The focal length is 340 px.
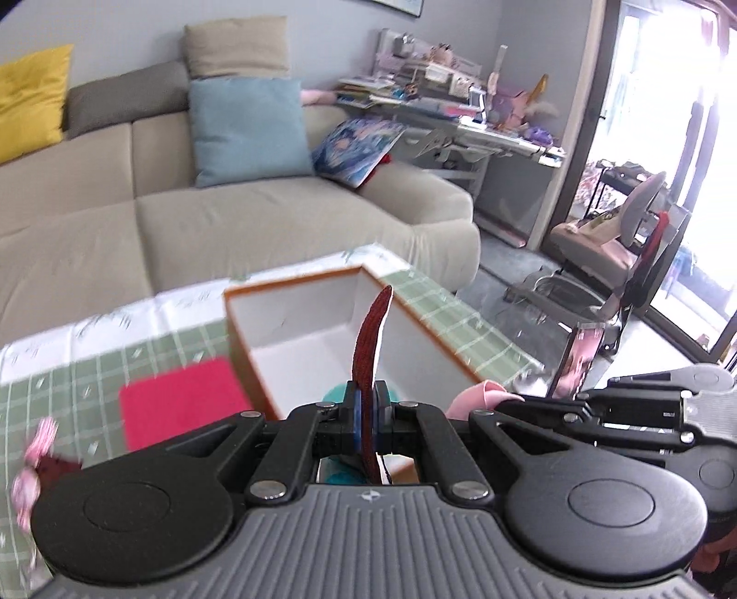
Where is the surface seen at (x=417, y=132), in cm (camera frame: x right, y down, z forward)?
(19.7, -75.5, 134.8)

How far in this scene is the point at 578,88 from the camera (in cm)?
141.8

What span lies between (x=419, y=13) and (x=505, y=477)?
2.00m

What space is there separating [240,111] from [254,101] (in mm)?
62

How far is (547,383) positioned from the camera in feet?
1.61

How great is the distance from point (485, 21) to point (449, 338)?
2173mm

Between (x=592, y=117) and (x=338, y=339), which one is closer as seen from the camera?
(x=338, y=339)

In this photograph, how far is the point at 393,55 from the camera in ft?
4.45

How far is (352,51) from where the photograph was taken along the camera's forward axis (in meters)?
1.29

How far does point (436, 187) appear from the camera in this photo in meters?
1.07

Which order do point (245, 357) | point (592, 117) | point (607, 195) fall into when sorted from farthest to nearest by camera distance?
1. point (607, 195)
2. point (592, 117)
3. point (245, 357)

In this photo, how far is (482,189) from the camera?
7.107 feet

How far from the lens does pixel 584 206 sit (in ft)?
5.98

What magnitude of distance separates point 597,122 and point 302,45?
163.2cm

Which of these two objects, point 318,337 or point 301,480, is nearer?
point 301,480

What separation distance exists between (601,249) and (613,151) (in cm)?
98.1

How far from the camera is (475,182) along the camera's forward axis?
209.7 centimetres

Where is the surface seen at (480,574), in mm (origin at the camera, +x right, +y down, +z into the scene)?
(16, 39, 38)

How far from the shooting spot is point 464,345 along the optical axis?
55.7 centimetres

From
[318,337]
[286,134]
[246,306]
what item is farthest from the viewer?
[286,134]

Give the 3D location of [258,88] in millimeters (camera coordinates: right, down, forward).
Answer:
(-392, -756, 966)

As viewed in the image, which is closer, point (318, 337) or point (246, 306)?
point (246, 306)

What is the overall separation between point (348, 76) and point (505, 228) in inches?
53.43
